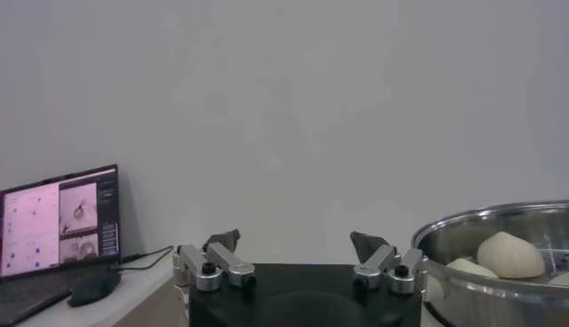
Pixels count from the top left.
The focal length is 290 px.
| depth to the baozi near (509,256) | 39.4 cm. |
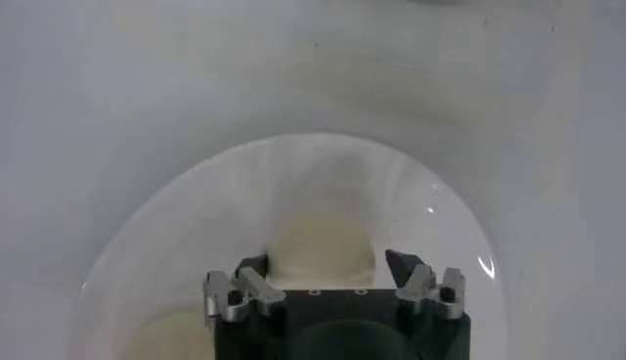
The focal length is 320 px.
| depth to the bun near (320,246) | 22.9 cm. |
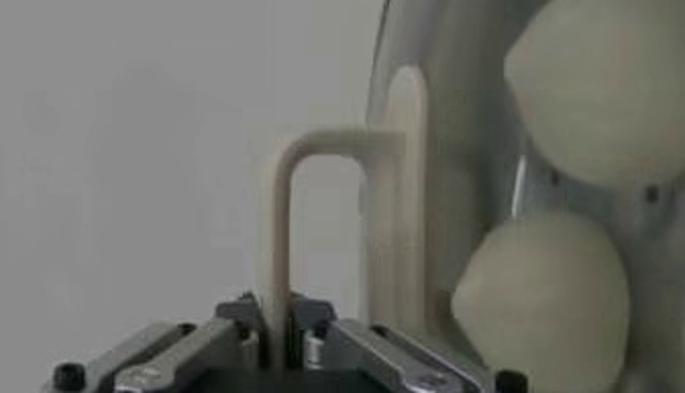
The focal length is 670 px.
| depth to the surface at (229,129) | 49.6 cm. |
